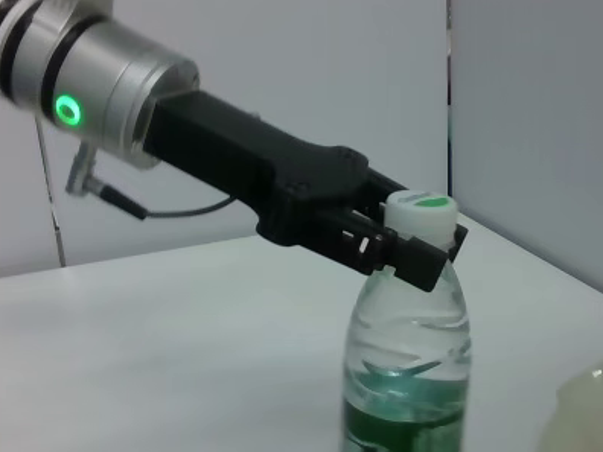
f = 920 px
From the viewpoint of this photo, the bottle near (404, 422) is 410 millimetres away.
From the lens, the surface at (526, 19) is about 803 millimetres away.
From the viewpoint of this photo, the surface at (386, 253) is 393 millimetres away.
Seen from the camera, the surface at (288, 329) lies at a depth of 714 millimetres.
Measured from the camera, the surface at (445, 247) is 408 millimetres away.
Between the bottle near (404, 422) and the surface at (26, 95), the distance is 225 millimetres.
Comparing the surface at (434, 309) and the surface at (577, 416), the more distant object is the surface at (577, 416).
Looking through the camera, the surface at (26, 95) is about 432 millimetres away.
